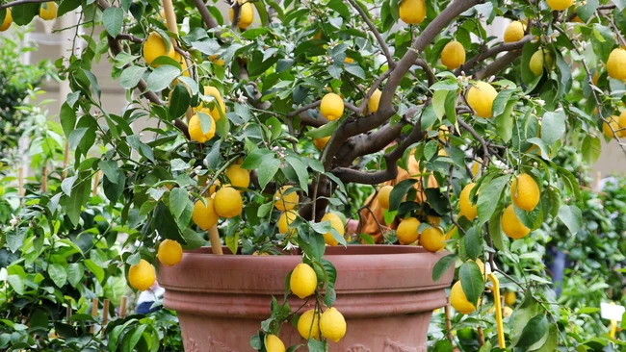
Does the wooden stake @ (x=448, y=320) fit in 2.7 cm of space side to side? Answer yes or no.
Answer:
yes
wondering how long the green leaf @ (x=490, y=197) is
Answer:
close to 9 cm
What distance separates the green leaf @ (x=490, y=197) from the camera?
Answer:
Somewhere near 195 cm.
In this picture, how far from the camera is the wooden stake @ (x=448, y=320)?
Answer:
Around 292 cm.
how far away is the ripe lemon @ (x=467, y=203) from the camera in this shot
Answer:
I'd say 218 cm.
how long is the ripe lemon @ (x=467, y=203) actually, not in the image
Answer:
It's 7 cm long.
